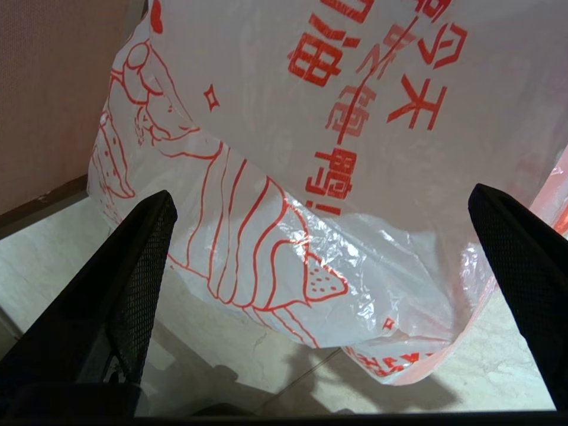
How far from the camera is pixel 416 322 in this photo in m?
0.214

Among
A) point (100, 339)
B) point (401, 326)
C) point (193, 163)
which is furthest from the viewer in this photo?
point (193, 163)

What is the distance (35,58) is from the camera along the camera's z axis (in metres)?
0.247

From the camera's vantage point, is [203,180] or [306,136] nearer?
[306,136]

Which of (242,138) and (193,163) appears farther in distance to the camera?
(193,163)

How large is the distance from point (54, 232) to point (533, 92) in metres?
0.647

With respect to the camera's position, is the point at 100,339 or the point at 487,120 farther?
the point at 487,120

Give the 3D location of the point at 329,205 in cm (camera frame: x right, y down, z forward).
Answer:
(2.1, -0.3, 18.0)

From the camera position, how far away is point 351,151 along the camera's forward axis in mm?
176

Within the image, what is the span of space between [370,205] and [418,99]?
52 mm

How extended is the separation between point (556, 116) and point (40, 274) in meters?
0.791

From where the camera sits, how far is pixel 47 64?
0.843ft

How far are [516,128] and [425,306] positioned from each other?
100mm

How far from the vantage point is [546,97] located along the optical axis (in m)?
0.169

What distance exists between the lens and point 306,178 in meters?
0.178

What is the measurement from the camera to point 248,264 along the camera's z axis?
0.851ft

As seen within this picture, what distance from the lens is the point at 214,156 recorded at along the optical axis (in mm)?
263

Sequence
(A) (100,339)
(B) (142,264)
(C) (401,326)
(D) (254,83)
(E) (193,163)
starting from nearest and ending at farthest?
(A) (100,339) → (B) (142,264) → (D) (254,83) → (C) (401,326) → (E) (193,163)

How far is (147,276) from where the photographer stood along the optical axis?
111 mm

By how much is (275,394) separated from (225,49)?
0.499 metres

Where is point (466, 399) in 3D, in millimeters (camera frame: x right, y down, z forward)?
(191, 195, 399)

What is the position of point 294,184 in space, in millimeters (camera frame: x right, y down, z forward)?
(4, -13, 181)

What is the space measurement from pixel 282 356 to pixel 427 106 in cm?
41.3
